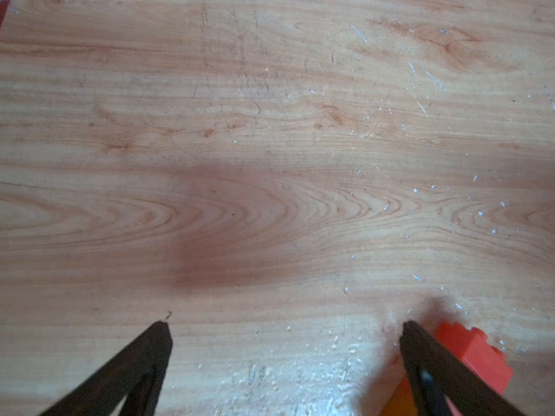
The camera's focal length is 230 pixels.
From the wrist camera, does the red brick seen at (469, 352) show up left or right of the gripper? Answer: Right
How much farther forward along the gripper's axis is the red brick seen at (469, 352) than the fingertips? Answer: 31mm
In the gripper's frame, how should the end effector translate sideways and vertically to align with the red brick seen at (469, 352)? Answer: 120mm right; 62mm down
